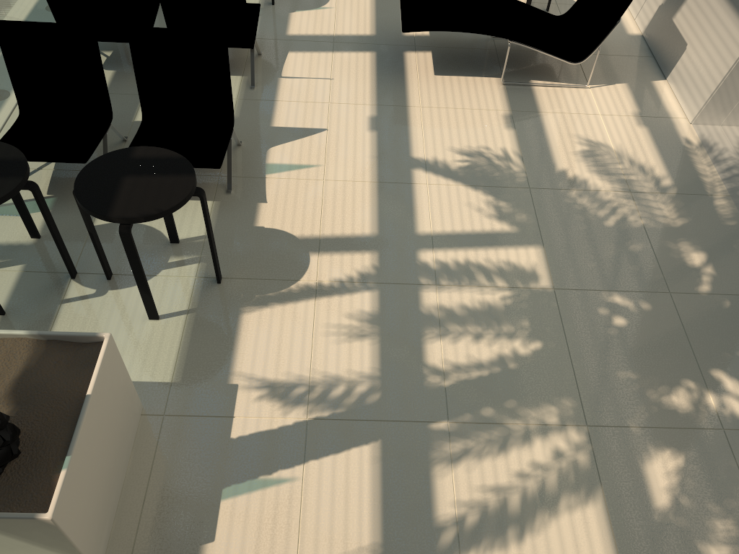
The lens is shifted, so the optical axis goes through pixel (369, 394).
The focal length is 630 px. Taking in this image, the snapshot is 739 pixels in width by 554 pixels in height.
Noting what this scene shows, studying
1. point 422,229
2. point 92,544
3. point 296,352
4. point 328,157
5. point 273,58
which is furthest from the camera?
point 273,58

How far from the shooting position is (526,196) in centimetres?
497

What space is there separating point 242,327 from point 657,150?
13.0ft

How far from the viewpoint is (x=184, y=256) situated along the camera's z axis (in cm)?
439

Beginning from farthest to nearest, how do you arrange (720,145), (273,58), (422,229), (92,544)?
(273,58) > (720,145) > (422,229) > (92,544)

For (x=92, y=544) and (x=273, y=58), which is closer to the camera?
(x=92, y=544)

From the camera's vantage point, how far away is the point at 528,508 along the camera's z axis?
337 centimetres

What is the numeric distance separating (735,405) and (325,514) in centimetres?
259

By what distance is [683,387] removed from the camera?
390cm

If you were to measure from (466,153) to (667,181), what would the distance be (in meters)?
1.66

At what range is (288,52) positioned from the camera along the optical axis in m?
6.14

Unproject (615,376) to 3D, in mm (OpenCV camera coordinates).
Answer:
(1541, -112, 3934)

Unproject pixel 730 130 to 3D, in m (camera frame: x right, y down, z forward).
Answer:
(3.25, -2.37, 5.67)

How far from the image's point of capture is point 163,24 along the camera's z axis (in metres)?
6.36

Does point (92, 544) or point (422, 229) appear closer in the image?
point (92, 544)

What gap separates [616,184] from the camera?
511cm

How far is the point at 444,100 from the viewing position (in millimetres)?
5751

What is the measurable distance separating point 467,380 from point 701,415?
1418 millimetres

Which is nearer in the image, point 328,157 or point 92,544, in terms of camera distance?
point 92,544

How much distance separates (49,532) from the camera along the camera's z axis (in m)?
2.64

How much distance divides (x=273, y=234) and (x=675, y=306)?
286 cm

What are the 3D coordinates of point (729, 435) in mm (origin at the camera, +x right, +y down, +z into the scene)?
(2125, 244, 3709)

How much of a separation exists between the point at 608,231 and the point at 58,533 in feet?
13.7
